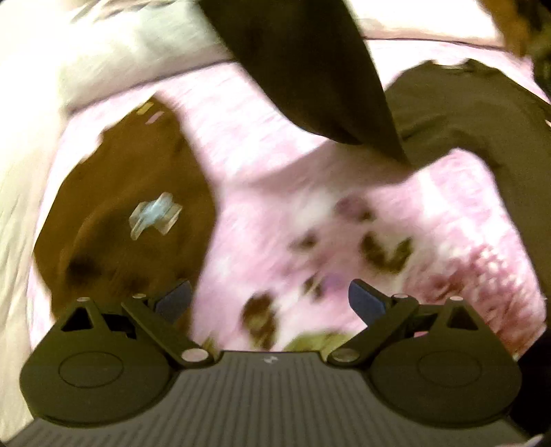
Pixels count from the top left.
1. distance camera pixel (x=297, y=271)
10.9 inches
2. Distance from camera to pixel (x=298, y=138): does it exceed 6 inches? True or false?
True
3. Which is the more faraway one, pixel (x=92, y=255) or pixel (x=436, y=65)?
Pixel (x=436, y=65)
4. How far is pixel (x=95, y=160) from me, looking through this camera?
14.0 inches
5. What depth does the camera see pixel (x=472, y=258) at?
10.1 inches
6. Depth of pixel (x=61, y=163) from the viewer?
15.8 inches
